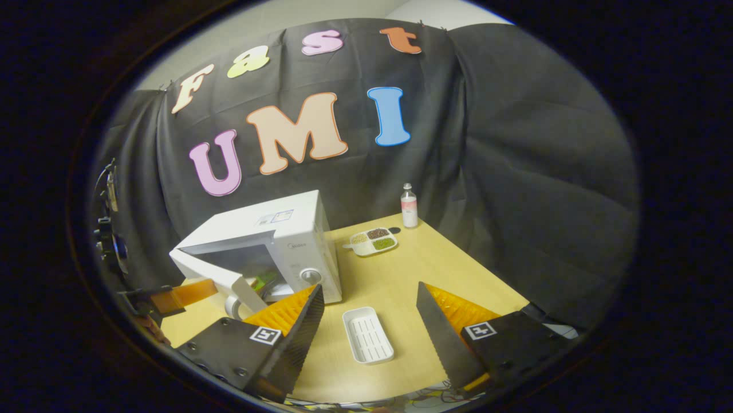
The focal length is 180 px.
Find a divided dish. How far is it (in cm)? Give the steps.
Position in the image: (373, 241)
Edges: (350, 248), (394, 235)
Span in pixels = √((394 − 350)² + (248 − 235)²) = 46 px
Physical span ≈ 16.5 cm
Distance from the camera = focal length × physical span ÷ span in pixels = 180 × 16.5 ÷ 46 = 64.6 cm
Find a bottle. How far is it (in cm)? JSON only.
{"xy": [408, 206], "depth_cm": 66.7}
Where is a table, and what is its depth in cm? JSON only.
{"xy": [395, 269], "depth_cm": 49.3}
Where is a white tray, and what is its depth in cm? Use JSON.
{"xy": [367, 335], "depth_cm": 28.3}
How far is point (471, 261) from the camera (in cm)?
44.5
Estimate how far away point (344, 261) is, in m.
0.574
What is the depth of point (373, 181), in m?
0.765
